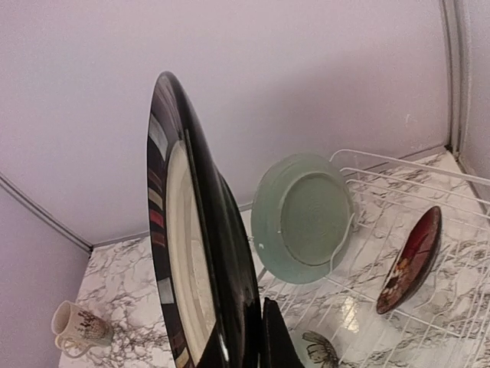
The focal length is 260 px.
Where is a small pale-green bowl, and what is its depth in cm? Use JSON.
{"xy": [303, 206], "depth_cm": 35.9}
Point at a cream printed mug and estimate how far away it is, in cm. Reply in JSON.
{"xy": [79, 330], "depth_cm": 46.3}
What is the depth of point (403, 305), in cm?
31.4
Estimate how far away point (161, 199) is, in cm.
19.2
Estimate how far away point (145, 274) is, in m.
0.633
